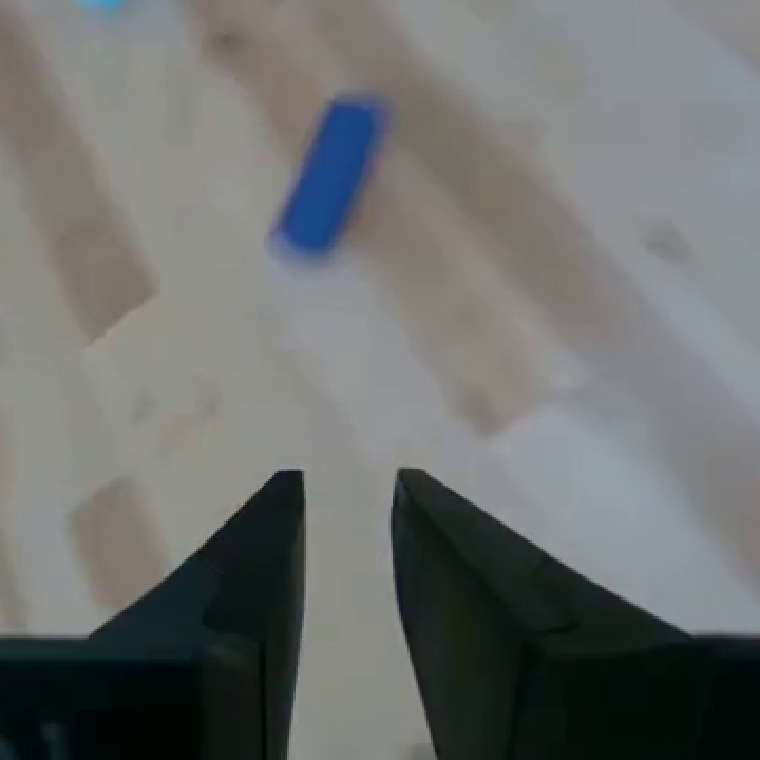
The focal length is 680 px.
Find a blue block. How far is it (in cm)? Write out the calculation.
Location: (330, 174)
Endpoints: (299, 254), (365, 96)
Size in the image = sqrt((365 - 299)^2 + (254 - 96)^2) = 171 px
True size: about 8.4 cm
Depth = focal length * true size / size in the image = 680 * 8.4 / 171 = 33.4 cm
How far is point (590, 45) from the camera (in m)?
0.308
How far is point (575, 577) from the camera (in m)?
0.069
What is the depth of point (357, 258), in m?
0.312
